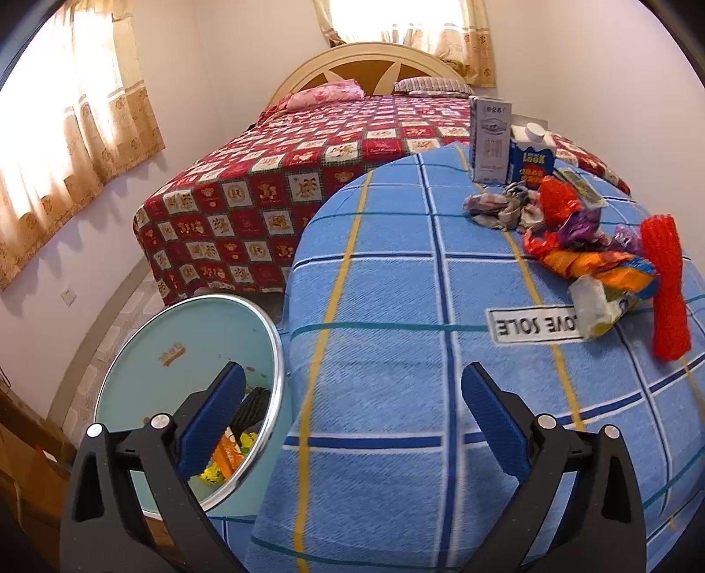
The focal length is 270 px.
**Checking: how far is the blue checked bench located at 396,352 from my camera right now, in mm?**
157 mm

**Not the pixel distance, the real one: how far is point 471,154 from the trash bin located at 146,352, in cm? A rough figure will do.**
49 cm

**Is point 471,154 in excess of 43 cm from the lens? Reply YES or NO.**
NO

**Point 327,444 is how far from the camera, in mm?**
125 mm

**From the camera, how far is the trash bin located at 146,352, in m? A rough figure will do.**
0.23 m

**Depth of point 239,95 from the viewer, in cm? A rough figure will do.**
199 cm

